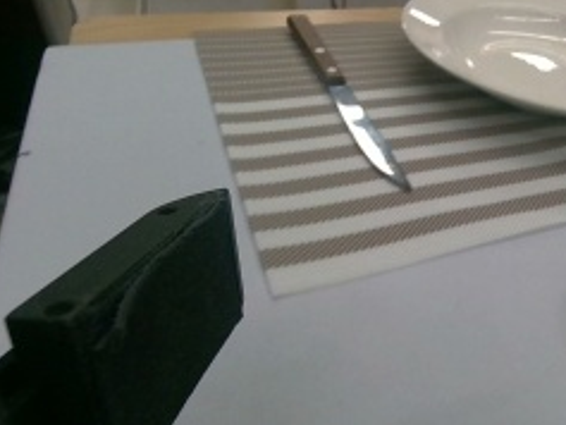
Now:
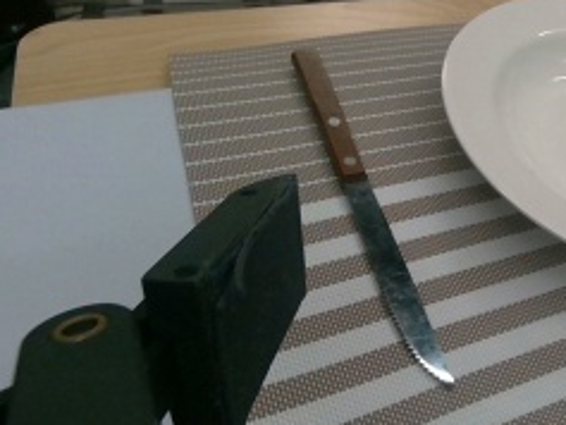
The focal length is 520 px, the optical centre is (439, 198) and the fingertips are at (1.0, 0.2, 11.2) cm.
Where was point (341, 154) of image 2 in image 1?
[325, 66]
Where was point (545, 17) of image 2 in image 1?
out of view
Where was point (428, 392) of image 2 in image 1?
[391, 193]
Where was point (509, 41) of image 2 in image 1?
[456, 6]
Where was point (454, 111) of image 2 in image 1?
[414, 36]
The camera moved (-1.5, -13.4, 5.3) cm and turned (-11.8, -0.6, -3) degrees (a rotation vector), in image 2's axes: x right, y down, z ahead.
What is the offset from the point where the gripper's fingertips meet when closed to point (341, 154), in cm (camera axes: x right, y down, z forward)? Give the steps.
Match in image 1: (325, 66)
Lens distortion: small
Without the rotation = (325, 66) rotated by (11.8, 0.6, 3) degrees = (332, -62)
Disparity in y = -62 - 154 = -216 px
Pixels from centre = -62 - 198 = -260 px
Depth = (focal length × move down - pixels from centre × move ahead) / disparity = (520 × (-13.4) - (-260) × 5.3) / (-216) = (-6968 - (-1378)) / (-216) = -5590 / (-216) = 25.9 cm
Right of the camera = (x - centre x) × depth / focal length = (341 - 439) × 25.9 / 520 = -4.9 cm
Down from the camera = (y - centre y) × depth / focal length = (154 - 198) × 25.9 / 520 = -2.2 cm
From the fingertips = (right, down, depth) - fingertips = (-4.9, -2.2, 25.9) - (1.0, 0.2, 11.2) = (-5.9, -2.4, 14.7) cm
Between the fingers? no
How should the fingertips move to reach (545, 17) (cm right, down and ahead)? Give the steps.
Match in image 1: out of view, so can't triangulate
Estimated depth ≈ 33.3 cm
Right of the camera = (x - centre x) × depth / focal length = (545 - 439) × 33.3 / 520 = 6.8 cm
Down from the camera = (y - centre y) × depth / focal length = (17 - 198) × 33.3 / 520 = -11.6 cm
From the fingertips = (right, down, depth) - fingertips = (6.8, -11.6, 33.3) - (1.0, 0.2, 11.2) = (5.8, -11.8, 22.1) cm
Between the fingers? no
